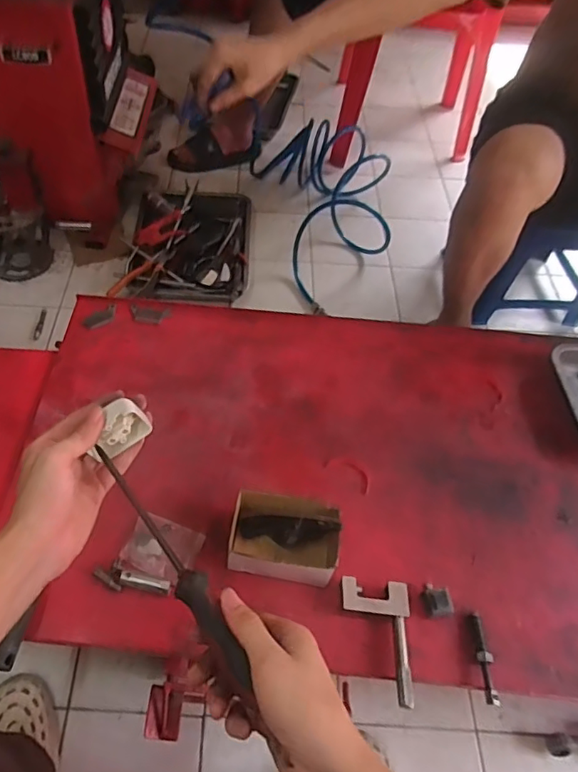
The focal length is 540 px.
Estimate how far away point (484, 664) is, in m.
0.67
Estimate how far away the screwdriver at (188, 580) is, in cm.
40.1
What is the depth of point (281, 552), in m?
0.70
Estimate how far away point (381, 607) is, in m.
0.67
